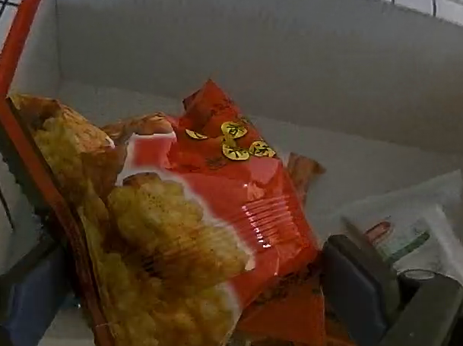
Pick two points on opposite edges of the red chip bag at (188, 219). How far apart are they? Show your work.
Physical span ≈ 5.1 cm
Edge pixels: (87, 254), (291, 184)
Apparent span = √((291 - 87)² + (254 - 184)²) = 216 px
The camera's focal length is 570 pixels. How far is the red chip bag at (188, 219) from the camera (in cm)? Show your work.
Depth = focal length · physical span / apparent span = 570 · 5.1 / 216 = 13.5 cm
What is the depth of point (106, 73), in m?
0.305
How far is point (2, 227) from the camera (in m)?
0.231
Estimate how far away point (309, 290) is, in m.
0.127
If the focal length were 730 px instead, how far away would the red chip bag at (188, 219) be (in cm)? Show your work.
Depth = focal length · physical span / apparent span = 730 · 5.1 / 216 = 17.2 cm
